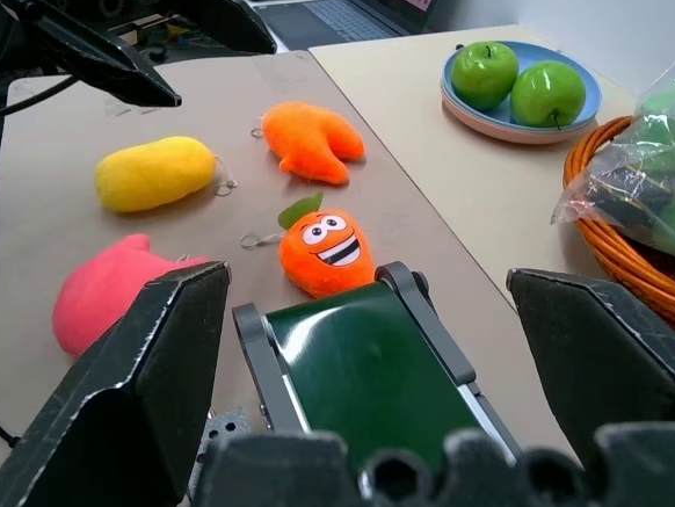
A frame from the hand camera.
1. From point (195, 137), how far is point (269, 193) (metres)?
0.125 meters
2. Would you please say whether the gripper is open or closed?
The gripper is open.
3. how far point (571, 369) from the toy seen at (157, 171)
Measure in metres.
0.379 meters
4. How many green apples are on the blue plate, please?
Two green apples.
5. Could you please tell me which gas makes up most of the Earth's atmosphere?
Nitrogen makes up most of the Earth's atmosphere.
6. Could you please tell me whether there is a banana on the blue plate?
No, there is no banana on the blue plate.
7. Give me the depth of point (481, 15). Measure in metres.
0.872 meters
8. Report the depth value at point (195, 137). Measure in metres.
0.497 meters
